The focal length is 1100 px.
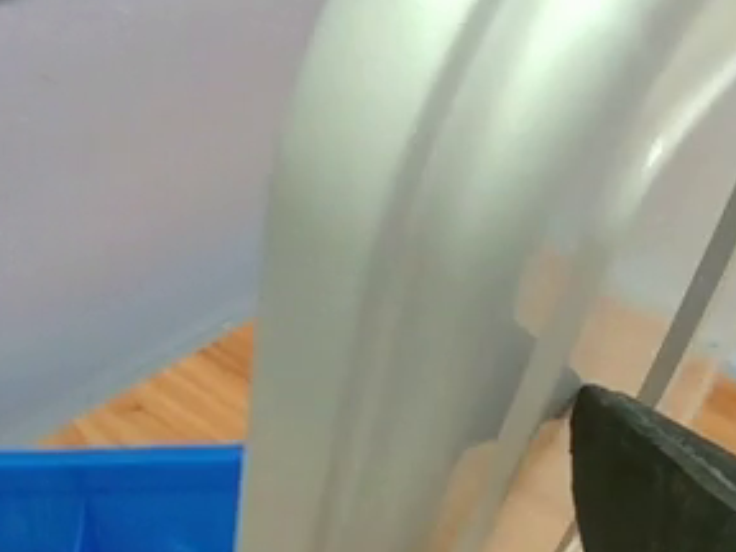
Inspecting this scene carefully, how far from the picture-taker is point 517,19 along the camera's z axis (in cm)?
7.9

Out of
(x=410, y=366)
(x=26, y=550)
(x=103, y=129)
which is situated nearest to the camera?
(x=410, y=366)

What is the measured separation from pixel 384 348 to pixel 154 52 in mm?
598

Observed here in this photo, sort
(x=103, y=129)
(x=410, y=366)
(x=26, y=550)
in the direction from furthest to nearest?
(x=103, y=129) → (x=26, y=550) → (x=410, y=366)

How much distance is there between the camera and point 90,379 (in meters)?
0.72

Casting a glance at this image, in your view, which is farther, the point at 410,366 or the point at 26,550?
the point at 26,550

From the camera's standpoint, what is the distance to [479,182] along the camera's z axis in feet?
0.27

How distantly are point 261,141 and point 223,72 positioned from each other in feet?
0.22

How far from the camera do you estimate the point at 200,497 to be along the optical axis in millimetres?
515

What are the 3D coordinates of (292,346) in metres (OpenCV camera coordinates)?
(-0.007, 0.006, 0.093)

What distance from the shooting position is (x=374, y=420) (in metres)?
0.10

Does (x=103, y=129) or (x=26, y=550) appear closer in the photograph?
(x=26, y=550)

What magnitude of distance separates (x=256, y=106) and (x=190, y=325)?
0.16 meters

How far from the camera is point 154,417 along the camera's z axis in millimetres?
651

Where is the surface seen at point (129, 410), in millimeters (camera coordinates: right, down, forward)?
(-147, 82, 656)

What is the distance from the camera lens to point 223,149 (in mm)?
733

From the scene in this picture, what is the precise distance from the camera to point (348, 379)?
9.2cm

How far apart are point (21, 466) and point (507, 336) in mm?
440

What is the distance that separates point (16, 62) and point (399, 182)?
555mm

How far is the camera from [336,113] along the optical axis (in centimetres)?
8.0

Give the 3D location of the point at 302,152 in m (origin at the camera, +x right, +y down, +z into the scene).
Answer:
(-0.005, -0.009, 0.083)
